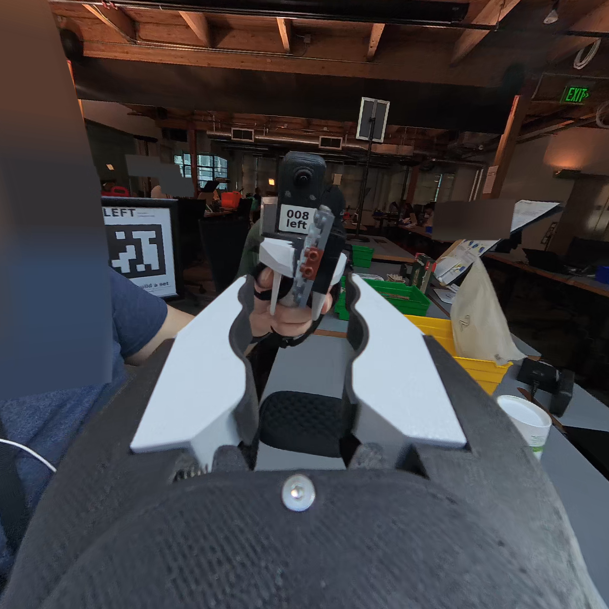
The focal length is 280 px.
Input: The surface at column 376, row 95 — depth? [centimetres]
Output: 442.0
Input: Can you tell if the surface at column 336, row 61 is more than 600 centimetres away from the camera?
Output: no
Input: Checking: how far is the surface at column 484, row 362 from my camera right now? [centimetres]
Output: 56.7
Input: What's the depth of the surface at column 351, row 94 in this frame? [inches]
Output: 174.9
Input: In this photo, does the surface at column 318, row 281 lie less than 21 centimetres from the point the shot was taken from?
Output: yes
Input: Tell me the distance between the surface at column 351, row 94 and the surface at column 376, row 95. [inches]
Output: 15.9
